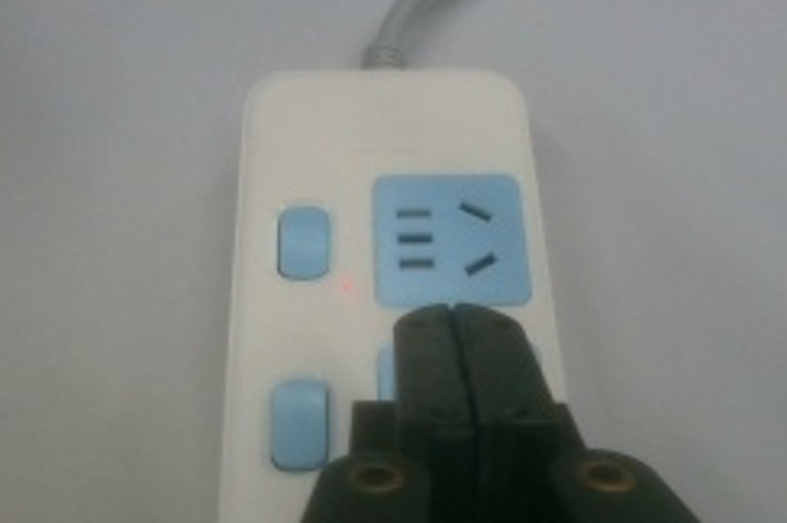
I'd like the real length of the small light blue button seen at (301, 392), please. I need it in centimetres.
1.8 centimetres

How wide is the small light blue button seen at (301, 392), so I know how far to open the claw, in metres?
0.011 metres

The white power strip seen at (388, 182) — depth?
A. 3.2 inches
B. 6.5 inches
B

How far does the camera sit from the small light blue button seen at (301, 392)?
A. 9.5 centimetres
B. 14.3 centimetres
B

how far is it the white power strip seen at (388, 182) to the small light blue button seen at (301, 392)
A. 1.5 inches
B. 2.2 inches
B

